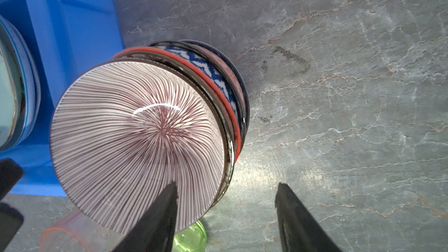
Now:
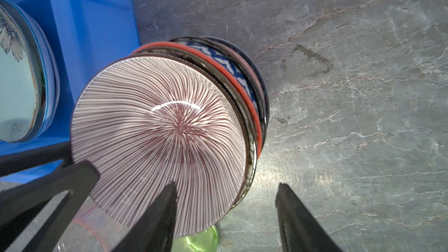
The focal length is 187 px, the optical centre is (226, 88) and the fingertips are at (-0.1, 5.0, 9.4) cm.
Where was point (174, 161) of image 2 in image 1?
[158, 163]
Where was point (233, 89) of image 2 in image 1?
[210, 91]
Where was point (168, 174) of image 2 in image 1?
[152, 175]
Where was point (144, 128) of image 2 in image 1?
[127, 131]
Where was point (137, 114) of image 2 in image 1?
[119, 117]
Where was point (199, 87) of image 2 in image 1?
[180, 90]
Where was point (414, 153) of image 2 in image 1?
[385, 146]
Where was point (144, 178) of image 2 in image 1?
[128, 180]
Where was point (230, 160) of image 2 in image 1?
[211, 159]
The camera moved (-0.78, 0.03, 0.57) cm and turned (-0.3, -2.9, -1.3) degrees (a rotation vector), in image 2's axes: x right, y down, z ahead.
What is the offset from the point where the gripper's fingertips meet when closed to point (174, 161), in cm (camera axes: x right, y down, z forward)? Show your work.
In image 1: (158, 163)
Lens distortion: small
Corrected for the turn = (158, 163) rotated by (0.3, 2.9, 1.3) degrees = (167, 159)
Disparity in x = 167 - 174 = -7 px, too small to triangulate
Estimated depth ≈ 14.3 cm
Right of the camera ≈ -4.0 cm
Down from the camera ≈ 5.3 cm
Offset = (right, down, depth) - fingertips = (-4.0, 5.3, 14.3) - (-0.1, 5.0, 9.4) = (-3.9, 0.3, 4.9) cm
Would closing now pinch that exact spot? no
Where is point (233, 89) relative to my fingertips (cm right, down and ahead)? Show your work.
In image 1: (210, 91)
Lens distortion: small
Corrected for the turn = (210, 91) rotated by (0.3, 2.9, 1.3) degrees = (219, 90)
Disparity in x = 219 - 233 = -14 px
Pixels from centre = 219 - 226 = -7 px
Depth = (focal length × move right - pixels from centre × move ahead) / disparity = (187 × (-0.78) - (-7) × 0.57) / (-14) = (-145.86 - (-3.99)) / (-14) = -141.87 / (-14) = 10.1 cm
Right of the camera = (x - centre x) × depth / focal length = (233 - 226) × 10.1 / 187 = 0.4 cm
Down from the camera = (y - centre y) × depth / focal length = (89 - 88) × 10.1 / 187 = 0.1 cm
Offset = (right, down, depth) - fingertips = (0.4, 0.1, 10.1) - (-0.1, 5.0, 9.4) = (0.5, -4.9, 0.7) cm
Would closing now pinch that exact spot? no
